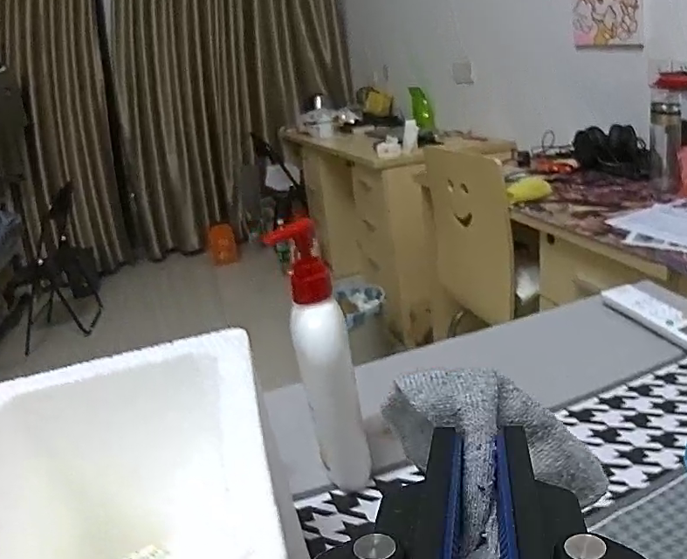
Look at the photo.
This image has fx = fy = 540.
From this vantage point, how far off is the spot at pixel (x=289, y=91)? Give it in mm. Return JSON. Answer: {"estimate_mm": 3682}
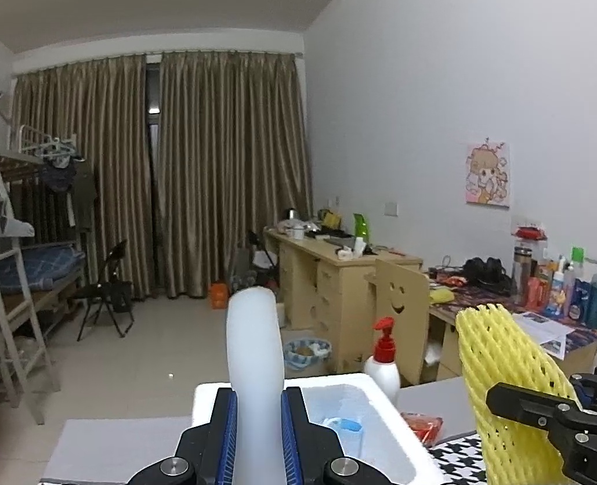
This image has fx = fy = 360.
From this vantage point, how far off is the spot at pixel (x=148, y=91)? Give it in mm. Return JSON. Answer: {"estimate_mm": 3481}
